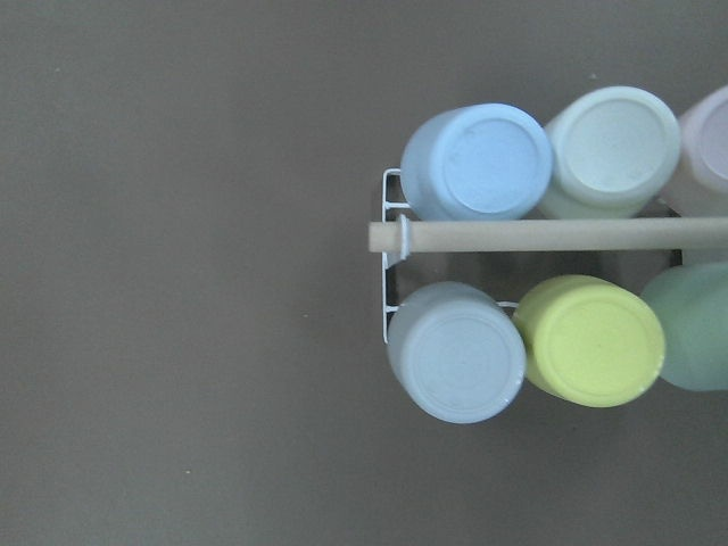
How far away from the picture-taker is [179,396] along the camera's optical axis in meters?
0.398

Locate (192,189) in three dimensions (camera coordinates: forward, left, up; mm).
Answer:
(402, 131, 66)

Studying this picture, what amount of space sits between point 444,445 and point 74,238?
12.61 inches

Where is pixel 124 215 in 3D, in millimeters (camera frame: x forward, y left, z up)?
(402, 183, 46)

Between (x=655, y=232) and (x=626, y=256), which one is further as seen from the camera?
(x=626, y=256)

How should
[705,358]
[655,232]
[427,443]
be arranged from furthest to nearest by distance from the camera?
[427,443]
[705,358]
[655,232]

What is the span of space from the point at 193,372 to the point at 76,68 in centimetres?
25.0

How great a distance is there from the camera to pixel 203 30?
0.405 m

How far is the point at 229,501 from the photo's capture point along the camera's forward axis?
39.6 cm

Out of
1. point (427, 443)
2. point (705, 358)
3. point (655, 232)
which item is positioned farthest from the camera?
point (427, 443)

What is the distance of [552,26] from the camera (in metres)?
0.404

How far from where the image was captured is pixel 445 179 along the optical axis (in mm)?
243

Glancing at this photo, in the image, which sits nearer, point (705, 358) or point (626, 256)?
point (705, 358)

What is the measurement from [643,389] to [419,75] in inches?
10.83

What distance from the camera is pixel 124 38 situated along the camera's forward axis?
1.330 ft

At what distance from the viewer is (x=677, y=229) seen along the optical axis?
0.223 metres

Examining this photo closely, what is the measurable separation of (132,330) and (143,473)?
0.354 ft

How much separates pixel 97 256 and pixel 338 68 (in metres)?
0.232

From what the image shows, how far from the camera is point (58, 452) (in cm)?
39.7

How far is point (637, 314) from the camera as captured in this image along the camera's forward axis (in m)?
0.241

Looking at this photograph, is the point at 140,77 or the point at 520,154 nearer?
the point at 520,154

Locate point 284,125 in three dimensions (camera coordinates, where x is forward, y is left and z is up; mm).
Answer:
(403, 61, 115)

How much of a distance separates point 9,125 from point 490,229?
0.385 metres
